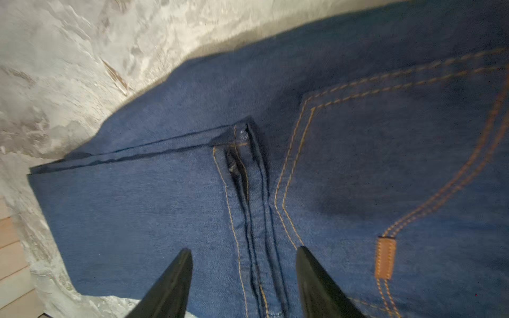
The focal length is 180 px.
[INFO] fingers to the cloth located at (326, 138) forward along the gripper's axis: 0.038 metres
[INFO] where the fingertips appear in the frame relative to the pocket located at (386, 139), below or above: Below
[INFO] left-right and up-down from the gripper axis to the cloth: Right: 0.052 metres, up: 0.048 metres
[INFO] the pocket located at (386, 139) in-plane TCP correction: Right: 0.080 metres, up: 0.051 metres
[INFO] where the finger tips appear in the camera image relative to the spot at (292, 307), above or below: Above
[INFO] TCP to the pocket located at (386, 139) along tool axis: 0.028 metres
